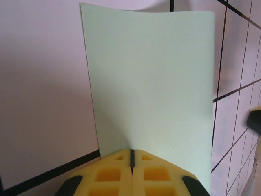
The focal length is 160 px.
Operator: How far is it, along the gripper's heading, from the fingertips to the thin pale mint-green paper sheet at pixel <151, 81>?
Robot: Around 2.6 centimeters forward.
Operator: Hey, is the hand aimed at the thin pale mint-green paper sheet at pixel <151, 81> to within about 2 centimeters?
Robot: no
